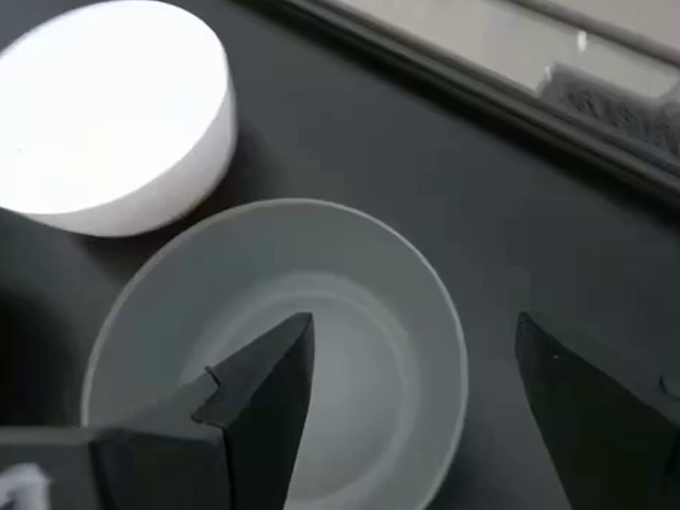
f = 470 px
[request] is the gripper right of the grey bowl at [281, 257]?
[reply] yes
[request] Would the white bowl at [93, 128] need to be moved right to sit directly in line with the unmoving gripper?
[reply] yes
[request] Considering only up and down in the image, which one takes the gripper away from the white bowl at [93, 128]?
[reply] down
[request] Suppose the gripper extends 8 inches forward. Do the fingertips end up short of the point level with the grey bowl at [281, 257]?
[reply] no
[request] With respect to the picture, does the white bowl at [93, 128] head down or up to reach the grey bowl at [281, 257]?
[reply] down
